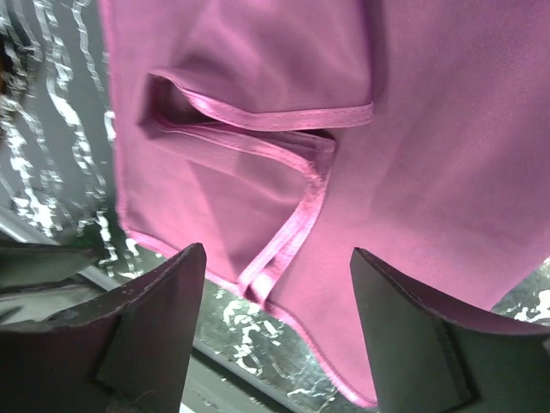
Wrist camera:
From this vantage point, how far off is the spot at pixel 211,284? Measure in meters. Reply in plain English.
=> The distance from the camera to the spot at pixel 211,284 is 0.268 m.
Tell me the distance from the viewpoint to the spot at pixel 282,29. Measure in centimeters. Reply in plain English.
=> In this image, the depth of the spot at pixel 282,29 is roughly 14.7 cm.
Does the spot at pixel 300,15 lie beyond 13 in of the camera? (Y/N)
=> N.
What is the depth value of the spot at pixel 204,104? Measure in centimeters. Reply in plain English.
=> The depth of the spot at pixel 204,104 is 15.2 cm.
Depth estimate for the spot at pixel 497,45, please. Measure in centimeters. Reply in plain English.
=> The spot at pixel 497,45 has a depth from the camera of 11.6 cm.
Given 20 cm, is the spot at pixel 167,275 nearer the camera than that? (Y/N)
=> Y.
